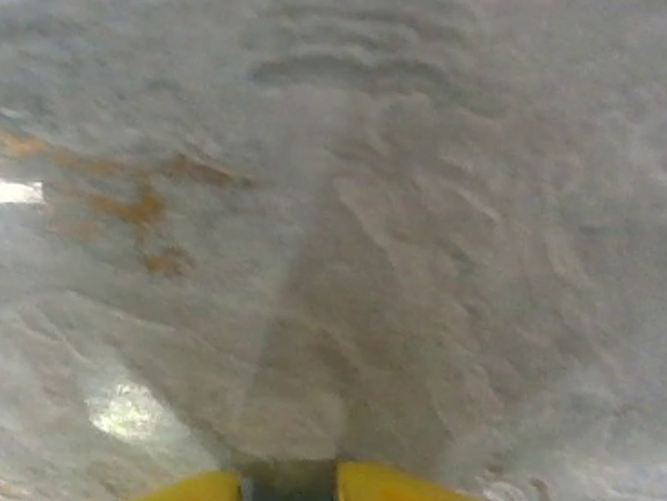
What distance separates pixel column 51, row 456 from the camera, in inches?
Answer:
Looks like 3.4 inches.
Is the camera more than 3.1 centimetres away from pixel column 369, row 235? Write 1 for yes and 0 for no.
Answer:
1
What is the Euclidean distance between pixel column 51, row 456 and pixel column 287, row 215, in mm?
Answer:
They're about 45 millimetres apart.
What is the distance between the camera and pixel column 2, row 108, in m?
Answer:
Depth: 0.061 metres.
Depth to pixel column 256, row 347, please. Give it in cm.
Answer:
About 8.0 centimetres from the camera.
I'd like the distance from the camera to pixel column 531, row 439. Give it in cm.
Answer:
Around 9.4 centimetres.
